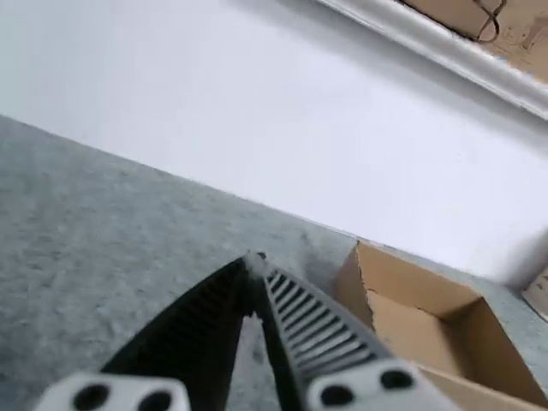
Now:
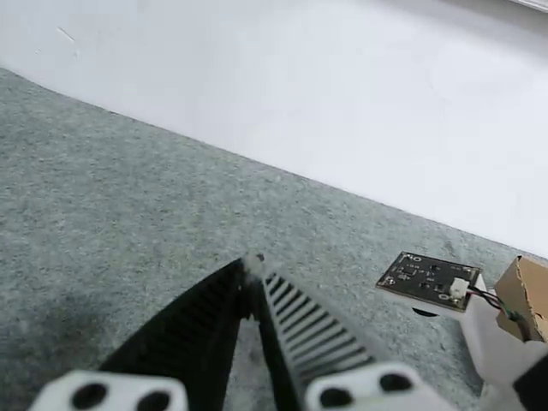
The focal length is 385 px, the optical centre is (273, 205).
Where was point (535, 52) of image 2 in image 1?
[371, 63]
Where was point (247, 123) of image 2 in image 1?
[100, 110]
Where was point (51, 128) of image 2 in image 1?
out of view
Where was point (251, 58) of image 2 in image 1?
[102, 39]
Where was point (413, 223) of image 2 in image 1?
[273, 215]
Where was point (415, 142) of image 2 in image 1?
[273, 139]
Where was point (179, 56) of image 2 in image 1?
[14, 28]
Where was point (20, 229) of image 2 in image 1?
out of view
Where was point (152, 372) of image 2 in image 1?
on the gripper
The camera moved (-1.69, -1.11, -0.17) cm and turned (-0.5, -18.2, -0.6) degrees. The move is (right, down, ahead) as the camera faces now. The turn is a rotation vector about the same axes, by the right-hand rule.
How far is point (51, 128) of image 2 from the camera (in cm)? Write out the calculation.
Same point in image 1: out of view, so can't triangulate
Depth ≈ 43.9 cm
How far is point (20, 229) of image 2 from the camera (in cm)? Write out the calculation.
Same point in image 1: out of view, so can't triangulate
Depth ≈ 30.3 cm
